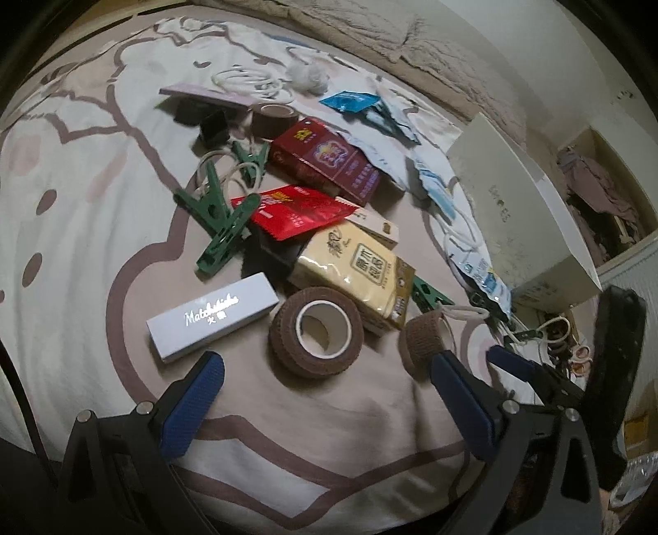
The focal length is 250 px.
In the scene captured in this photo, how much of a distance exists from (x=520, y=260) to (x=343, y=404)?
0.880ft

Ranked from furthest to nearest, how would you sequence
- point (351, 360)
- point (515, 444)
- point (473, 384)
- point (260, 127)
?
1. point (260, 127)
2. point (351, 360)
3. point (473, 384)
4. point (515, 444)

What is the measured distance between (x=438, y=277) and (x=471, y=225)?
14.8cm

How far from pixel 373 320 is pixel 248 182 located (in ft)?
0.430

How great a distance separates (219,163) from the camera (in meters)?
0.167

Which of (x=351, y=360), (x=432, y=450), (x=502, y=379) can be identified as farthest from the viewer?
(x=502, y=379)

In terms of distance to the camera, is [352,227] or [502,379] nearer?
[352,227]

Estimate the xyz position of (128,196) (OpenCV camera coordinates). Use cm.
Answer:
(-12.9, -5.6, 12.0)

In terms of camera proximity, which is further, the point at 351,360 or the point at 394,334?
the point at 394,334

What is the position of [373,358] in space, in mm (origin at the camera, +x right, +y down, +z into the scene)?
(30, 49, 155)

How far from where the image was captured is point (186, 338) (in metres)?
0.096

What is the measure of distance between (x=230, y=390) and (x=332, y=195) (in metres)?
0.151

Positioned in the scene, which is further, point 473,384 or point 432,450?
point 432,450

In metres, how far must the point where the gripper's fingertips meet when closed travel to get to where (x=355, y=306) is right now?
0.027

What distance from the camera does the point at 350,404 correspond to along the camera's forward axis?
0.135 meters

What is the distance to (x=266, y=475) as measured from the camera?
100 millimetres

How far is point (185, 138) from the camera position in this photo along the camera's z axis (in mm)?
162

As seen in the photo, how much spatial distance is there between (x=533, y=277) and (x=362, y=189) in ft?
0.737

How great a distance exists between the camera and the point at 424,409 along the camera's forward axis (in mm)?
155

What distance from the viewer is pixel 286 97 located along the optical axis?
0.252 meters

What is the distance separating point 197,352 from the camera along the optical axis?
0.112 metres

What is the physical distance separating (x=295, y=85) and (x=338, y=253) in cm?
27.9

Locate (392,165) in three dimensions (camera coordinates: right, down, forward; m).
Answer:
(0.079, -0.140, 0.273)

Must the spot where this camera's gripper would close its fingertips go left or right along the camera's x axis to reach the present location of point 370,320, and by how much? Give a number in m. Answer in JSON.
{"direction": "right", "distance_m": 0.026}

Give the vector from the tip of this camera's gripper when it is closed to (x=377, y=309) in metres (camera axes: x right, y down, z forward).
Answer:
(0.028, -0.020, 0.009)

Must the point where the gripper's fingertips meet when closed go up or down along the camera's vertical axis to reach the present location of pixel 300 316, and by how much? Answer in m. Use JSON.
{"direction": "up", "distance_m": 0.018}

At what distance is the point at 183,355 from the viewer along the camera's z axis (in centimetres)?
10.8
